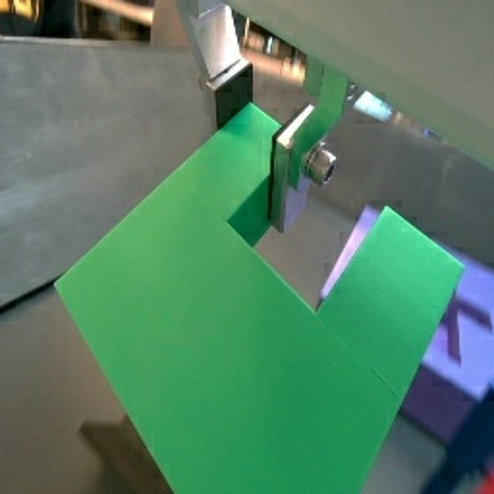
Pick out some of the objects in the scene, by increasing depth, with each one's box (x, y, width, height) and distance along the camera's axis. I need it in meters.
dark blue object: [423, 382, 71, 112], 0.203 m
purple box: [320, 206, 174, 236], 0.266 m

